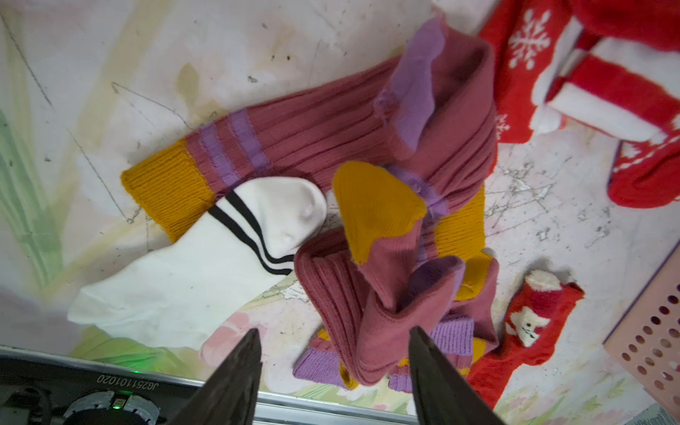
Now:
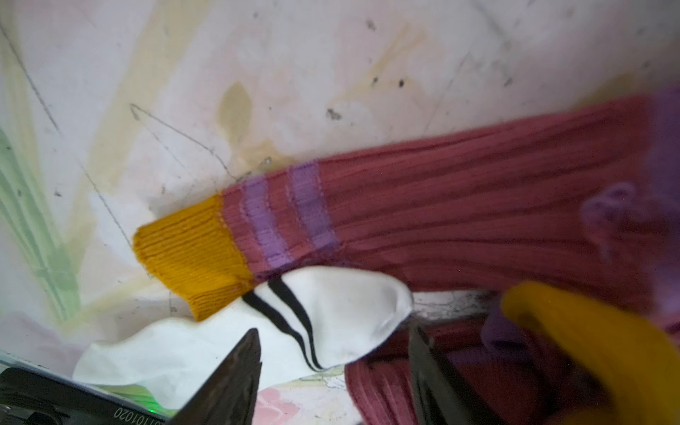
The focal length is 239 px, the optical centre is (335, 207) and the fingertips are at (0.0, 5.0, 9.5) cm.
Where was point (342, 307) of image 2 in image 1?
[277, 204]
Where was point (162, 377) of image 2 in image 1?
[144, 321]
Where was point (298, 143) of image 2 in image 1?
[233, 100]
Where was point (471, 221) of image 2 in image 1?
[339, 132]
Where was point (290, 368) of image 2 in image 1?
[251, 280]
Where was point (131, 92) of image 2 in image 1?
[112, 74]
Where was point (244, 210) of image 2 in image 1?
[202, 144]
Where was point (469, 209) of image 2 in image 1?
[336, 125]
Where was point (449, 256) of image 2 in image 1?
[335, 160]
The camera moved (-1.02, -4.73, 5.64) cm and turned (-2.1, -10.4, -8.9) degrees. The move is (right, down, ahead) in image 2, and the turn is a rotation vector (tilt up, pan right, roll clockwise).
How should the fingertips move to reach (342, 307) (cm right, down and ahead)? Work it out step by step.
Match in image 1: (277, 204)
Lens distortion: small
With the camera's turn undone = (277, 204) rotated by (2.1, 10.4, 8.9) degrees = (323, 190)
Parallax in y = 190 - 307 = -117 px
Pixels from centre = 190 - 207 = -17 px
Depth = (focal length · move down - pixels from centre · move ahead) / parallax = (239 · (-4.73) - (-17) · 5.64) / (-117) = (-1130.47 - (-95.88)) / (-117) = -1034.59 / (-117) = 8.8 cm
Right of the camera ≈ 0.3 cm
Down from the camera ≈ 3.5 cm
From the fingertips = (right, down, depth) - fingertips = (0.3, 3.5, 8.8) - (0.0, 5.0, 9.5) = (0.3, -1.5, -0.7) cm
Would closing now pinch that exact spot? maybe
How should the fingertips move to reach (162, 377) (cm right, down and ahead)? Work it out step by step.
Match in image 1: (144, 321)
Lens distortion: small
With the camera's turn undone = (144, 321) rotated by (2.1, 10.4, 8.9) degrees = (196, 274)
Parallax in y = 274 - 377 = -103 px
Pixels from centre = 274 - 207 = 67 px
Depth = (focal length · move down - pixels from centre · move ahead) / parallax = (239 · (-4.73) - 67 · 5.64) / (-103) = (-1130.47 - 377.88) / (-103) = -1508.35 / (-103) = 14.6 cm
Right of the camera ≈ -10.6 cm
Down from the camera ≈ 9.7 cm
From the fingertips = (right, down, depth) - fingertips = (-10.6, 9.7, 14.6) - (0.0, 5.0, 9.5) = (-10.6, 4.7, 5.1) cm
Would closing now pinch that exact spot? no
